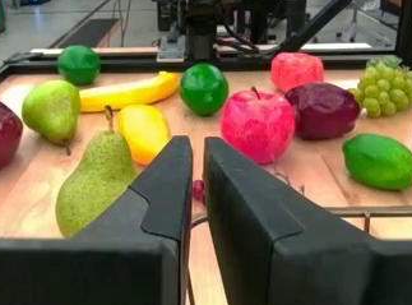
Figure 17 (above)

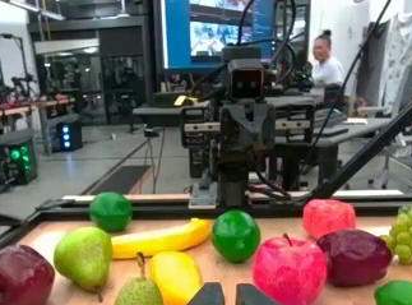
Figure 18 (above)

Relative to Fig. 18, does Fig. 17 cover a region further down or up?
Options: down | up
down
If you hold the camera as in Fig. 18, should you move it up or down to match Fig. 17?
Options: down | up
down
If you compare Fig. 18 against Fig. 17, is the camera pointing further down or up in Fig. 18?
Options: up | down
up
